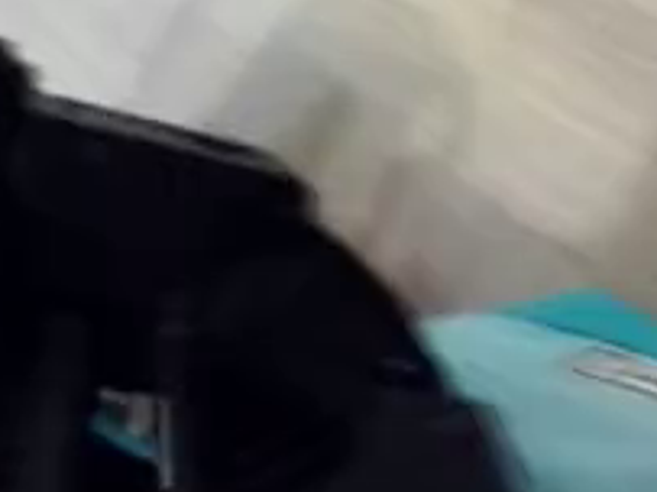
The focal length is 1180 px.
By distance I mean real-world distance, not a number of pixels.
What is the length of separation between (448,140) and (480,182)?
1.6 centimetres

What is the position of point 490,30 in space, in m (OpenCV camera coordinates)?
(0.043, -0.059, 0.340)

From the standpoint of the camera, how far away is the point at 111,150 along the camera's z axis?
0.646 feet

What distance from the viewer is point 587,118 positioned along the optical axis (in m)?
0.323

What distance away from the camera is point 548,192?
1.067 feet

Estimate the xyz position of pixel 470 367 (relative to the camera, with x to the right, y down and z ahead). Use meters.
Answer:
(0.029, 0.025, 0.259)

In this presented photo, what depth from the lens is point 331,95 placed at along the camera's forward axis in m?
0.363

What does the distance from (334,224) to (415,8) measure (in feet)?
0.218

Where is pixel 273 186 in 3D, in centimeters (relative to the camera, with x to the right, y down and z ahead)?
(-1.0, -1.0, 20.6)

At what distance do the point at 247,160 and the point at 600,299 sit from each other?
12.5 centimetres

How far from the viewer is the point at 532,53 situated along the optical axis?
0.333 m

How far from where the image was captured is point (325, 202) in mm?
357

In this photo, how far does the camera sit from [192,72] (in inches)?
15.37

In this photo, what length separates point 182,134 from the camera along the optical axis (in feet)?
0.706

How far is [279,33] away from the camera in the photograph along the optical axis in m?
0.375
